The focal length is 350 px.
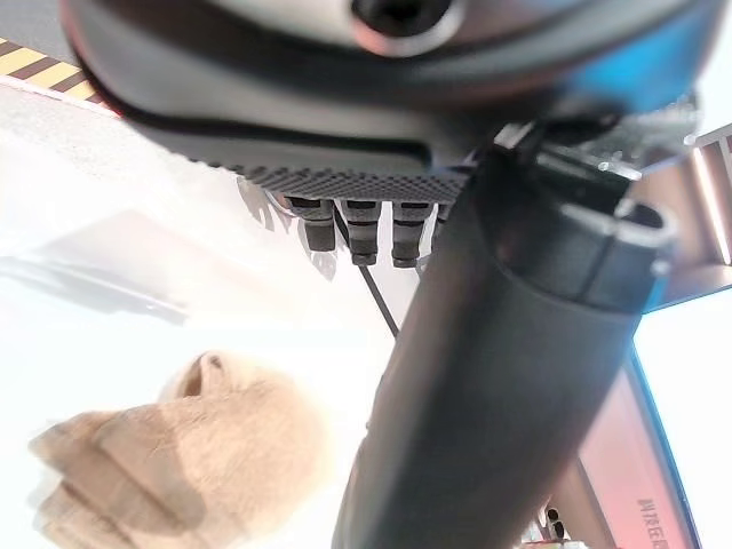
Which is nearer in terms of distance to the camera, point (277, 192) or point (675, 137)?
point (675, 137)

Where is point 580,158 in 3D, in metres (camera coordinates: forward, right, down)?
(0.052, 0.030, -0.020)

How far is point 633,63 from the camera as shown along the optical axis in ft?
0.142

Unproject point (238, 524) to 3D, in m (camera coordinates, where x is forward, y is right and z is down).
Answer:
(0.179, -0.073, 0.122)

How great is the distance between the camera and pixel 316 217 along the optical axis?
13.2cm

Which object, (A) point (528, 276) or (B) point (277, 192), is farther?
(B) point (277, 192)

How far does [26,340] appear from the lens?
0.201 metres

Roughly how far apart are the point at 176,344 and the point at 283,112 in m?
0.267

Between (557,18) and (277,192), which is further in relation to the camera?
(277,192)

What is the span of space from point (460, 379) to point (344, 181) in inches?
1.82

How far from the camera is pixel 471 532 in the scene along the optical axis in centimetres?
6.6

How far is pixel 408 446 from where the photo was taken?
0.066 m

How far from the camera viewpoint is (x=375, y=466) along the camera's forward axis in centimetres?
7.2

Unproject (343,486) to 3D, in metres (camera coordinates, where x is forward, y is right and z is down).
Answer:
(0.278, -0.029, 0.160)

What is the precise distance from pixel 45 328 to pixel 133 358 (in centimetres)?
5.3

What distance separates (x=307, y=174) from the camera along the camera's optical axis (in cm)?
6.9

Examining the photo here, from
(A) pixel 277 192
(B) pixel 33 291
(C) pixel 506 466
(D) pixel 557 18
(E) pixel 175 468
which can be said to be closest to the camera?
(D) pixel 557 18

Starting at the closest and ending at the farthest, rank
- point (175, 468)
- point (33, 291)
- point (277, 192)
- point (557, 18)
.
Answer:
1. point (557, 18)
2. point (277, 192)
3. point (175, 468)
4. point (33, 291)

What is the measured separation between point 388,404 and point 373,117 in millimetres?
52

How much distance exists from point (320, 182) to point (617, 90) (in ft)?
0.172

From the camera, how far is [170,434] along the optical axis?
0.558 ft

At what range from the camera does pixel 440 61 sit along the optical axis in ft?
0.152
